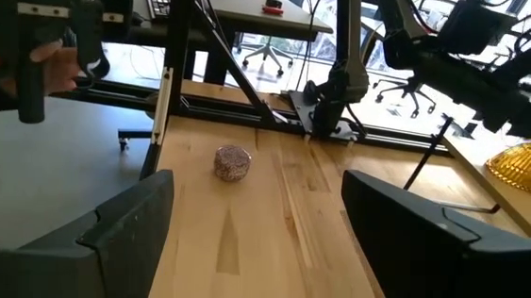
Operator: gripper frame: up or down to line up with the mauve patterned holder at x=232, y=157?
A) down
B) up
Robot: A
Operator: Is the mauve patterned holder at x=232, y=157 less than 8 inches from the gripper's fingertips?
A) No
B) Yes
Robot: A
